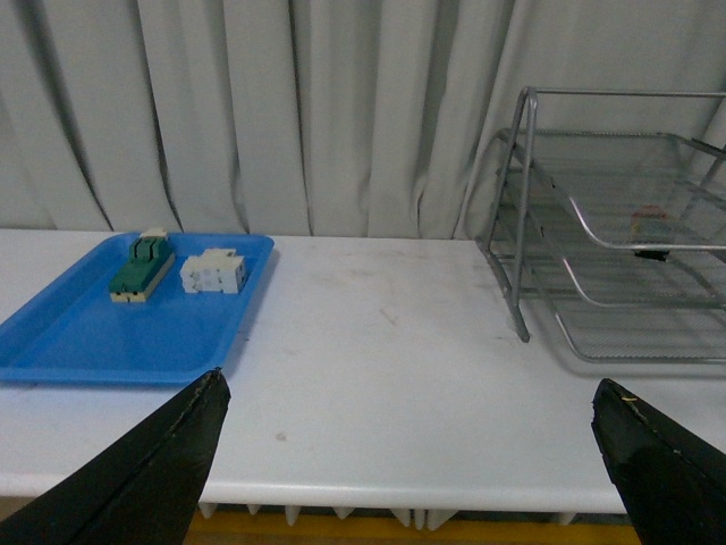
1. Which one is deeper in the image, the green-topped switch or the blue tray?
the green-topped switch
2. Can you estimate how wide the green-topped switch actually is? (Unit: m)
0.056 metres
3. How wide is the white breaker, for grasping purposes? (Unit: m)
0.084 metres
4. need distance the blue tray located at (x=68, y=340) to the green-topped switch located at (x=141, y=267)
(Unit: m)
0.130 metres
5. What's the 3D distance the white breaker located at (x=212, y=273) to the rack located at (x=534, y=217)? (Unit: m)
0.414 metres
